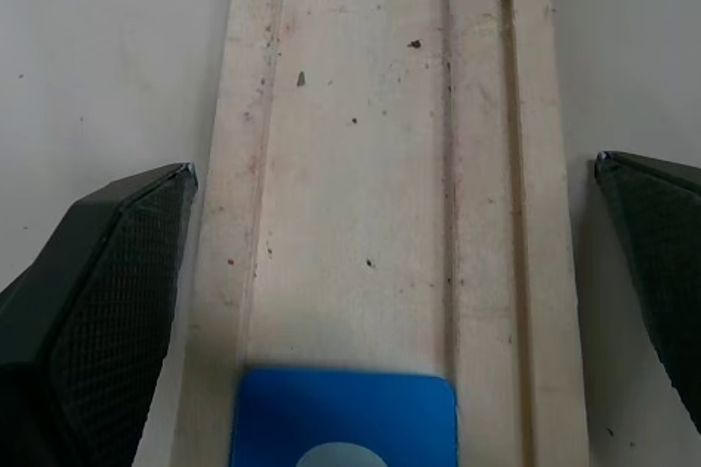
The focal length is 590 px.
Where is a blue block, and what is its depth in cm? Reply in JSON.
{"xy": [321, 435], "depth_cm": 8.0}
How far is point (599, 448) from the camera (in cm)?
8.5
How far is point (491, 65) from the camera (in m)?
0.100
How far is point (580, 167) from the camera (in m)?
0.100
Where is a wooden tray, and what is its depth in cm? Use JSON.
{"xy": [386, 228], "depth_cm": 9.3}
